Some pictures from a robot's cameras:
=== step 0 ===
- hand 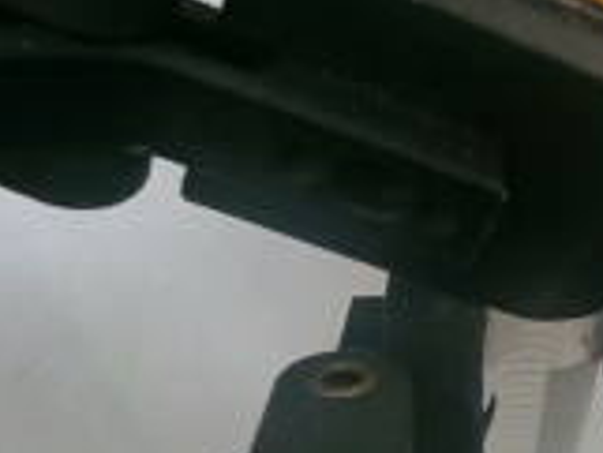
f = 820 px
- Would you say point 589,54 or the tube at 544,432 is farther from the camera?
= tube at 544,432
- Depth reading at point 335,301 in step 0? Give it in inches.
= 8.7
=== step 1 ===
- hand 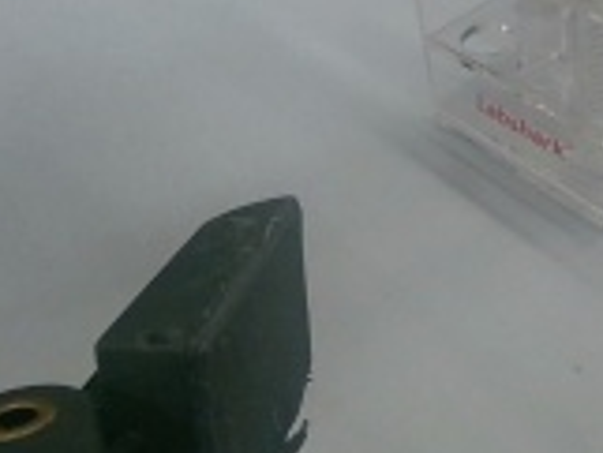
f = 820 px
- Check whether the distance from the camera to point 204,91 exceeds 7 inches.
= yes
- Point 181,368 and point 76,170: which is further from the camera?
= point 76,170
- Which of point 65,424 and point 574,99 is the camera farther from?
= point 574,99
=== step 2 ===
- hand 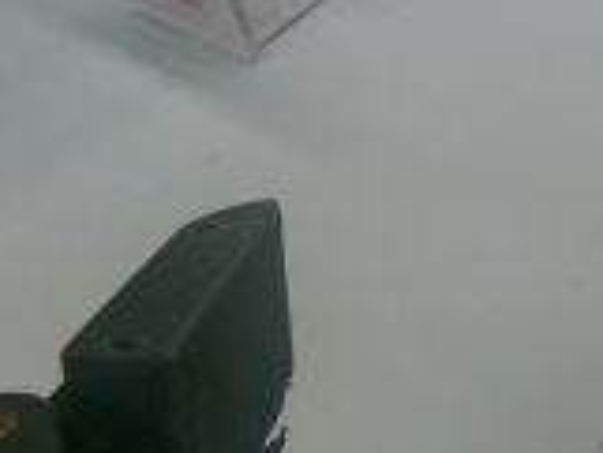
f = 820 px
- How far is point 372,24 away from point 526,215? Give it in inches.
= 4.5
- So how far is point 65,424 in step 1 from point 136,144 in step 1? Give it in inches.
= 9.3
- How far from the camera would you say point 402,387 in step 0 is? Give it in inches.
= 2.9
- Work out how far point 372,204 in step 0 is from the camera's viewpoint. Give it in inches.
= 2.7
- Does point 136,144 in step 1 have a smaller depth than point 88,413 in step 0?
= no
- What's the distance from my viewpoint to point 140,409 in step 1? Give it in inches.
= 3.0
